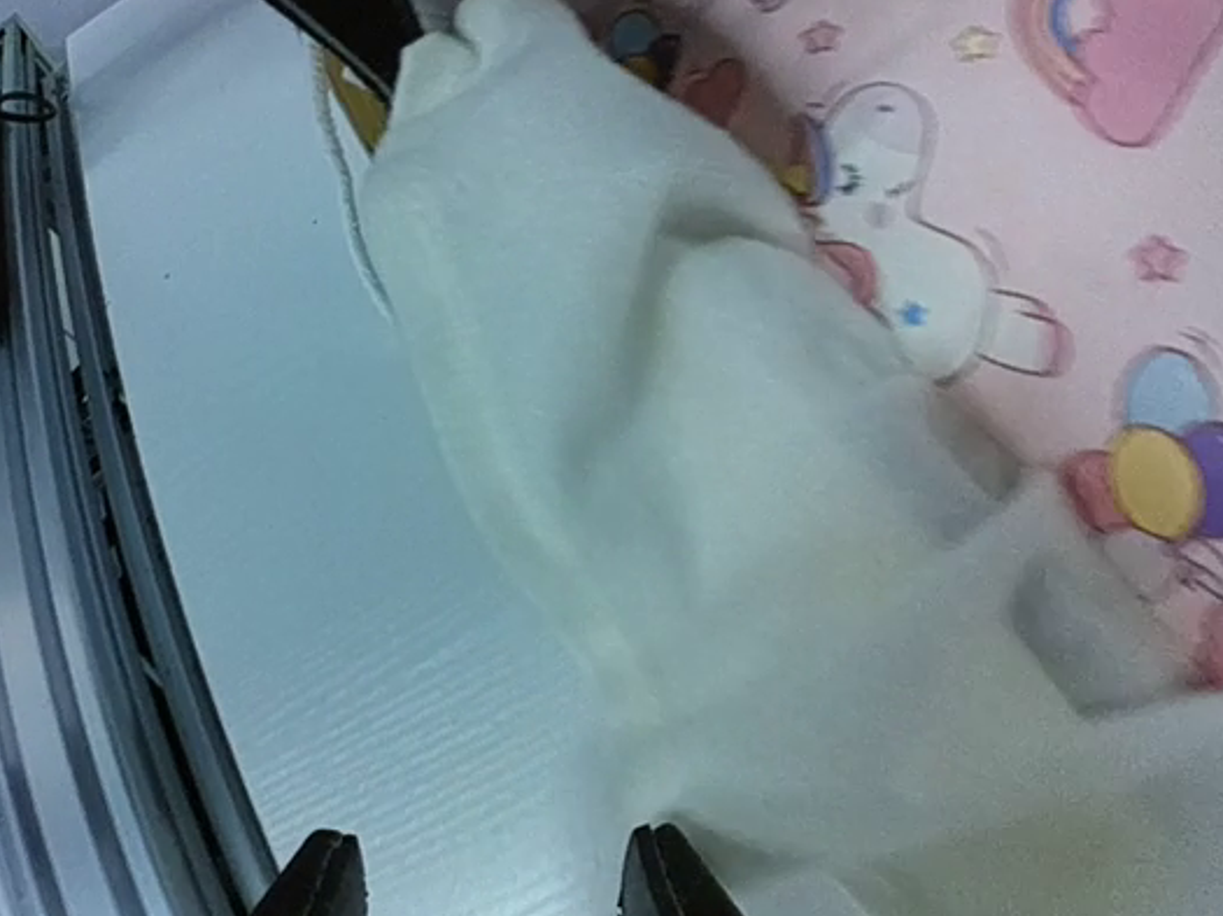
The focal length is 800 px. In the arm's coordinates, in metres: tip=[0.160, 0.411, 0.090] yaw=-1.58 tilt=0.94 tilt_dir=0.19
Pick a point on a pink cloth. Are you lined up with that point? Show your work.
Pink cloth: pixel (851, 15)
Going straight down, the gripper lands at: (600, 843)
Offset right in the image: about 0.069 m
Offset up in the image: about 0.120 m
Image right, in the arm's axes = (cos(yaw), sin(yaw)) = (cos(-1.58), sin(-1.58)) = (-0.009, -1.000)
Image up, in the arm's axes = (-sin(yaw), cos(yaw)) = (1.000, -0.009)
Move = offset right * image right + offset up * image up = 0.069 * (-0.009, -1.000) + 0.120 * (1.000, -0.009) = (0.119, -0.070) m
New position = tip + move = (0.160, 0.411) + (0.119, -0.070) = (0.279, 0.341) m
Distance to move = sqrt(0.119^2 + (-0.070)^2) = 0.138 m
Lined up (within 0.02 m)? 0.138 >= 0.02, so no
